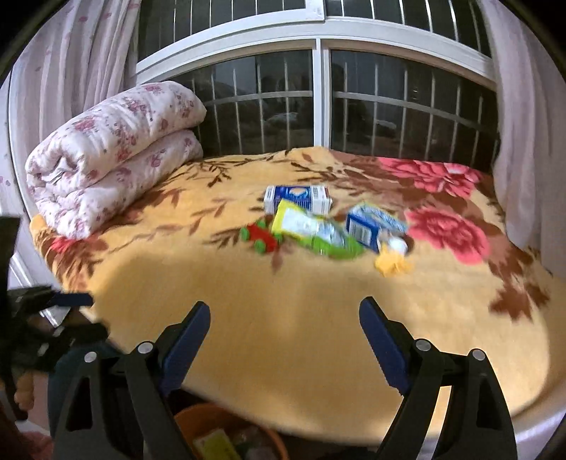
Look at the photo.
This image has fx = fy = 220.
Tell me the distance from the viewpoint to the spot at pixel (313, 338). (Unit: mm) Looking through the camera, the spot at pixel (313, 338) is about 178 mm away.
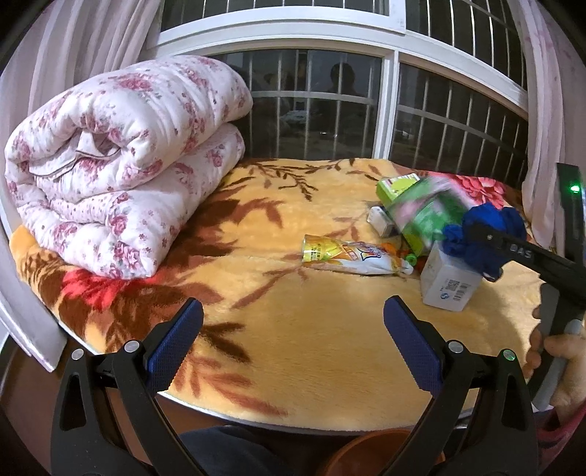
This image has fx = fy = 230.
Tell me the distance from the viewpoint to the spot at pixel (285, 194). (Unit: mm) Looking through the camera, the spot at pixel (285, 194) is about 443 mm away.
